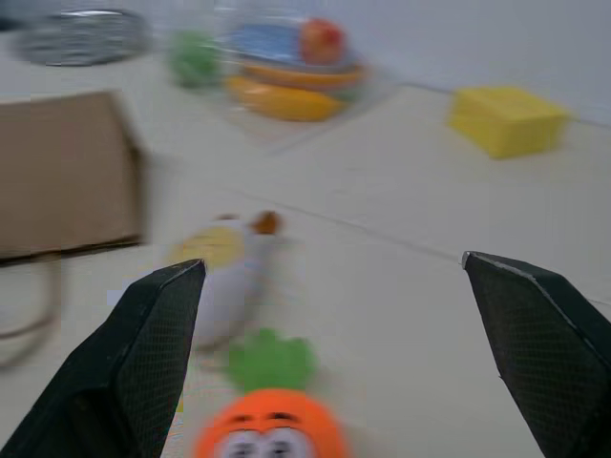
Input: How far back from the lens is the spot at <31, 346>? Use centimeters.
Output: Looks like 22.6 cm.
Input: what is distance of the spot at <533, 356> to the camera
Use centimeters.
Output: Close to 7.3 cm.
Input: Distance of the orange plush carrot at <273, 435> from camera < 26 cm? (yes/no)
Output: yes
